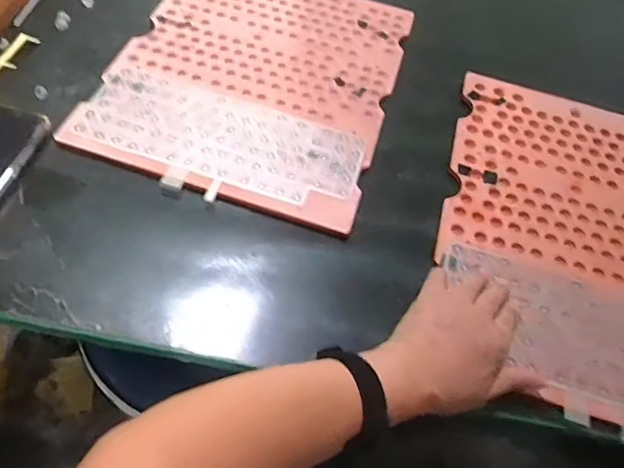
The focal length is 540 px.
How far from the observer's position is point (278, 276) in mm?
504

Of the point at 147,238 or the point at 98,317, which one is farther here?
the point at 147,238

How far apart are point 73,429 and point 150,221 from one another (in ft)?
2.196

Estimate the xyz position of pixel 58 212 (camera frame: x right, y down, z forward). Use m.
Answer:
(-0.239, -0.021, 0.499)

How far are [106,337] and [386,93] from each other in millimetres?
406

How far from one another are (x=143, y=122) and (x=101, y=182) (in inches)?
3.36

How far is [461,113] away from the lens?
0.628 meters

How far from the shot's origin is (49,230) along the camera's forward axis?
1.603ft

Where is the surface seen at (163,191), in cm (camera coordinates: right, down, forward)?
(-14.7, -4.3, 52.7)

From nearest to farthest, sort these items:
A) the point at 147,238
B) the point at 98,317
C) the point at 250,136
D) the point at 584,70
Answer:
the point at 98,317 < the point at 147,238 < the point at 250,136 < the point at 584,70

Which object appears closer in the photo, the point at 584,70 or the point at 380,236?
the point at 380,236

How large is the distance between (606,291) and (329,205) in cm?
26.8

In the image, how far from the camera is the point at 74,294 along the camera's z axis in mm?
464

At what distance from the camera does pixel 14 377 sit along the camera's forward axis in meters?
1.007

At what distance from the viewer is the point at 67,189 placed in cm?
51.1

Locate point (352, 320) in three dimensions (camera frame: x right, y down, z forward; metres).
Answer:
(0.035, 0.076, 0.485)

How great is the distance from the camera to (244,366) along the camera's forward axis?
0.460 m

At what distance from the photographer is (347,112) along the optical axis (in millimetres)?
610

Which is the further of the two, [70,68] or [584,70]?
[584,70]

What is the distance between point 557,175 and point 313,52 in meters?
0.314

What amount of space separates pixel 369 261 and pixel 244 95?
9.53 inches

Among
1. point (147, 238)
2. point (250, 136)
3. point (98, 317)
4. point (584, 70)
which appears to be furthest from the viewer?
point (584, 70)

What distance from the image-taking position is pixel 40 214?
1.620 feet
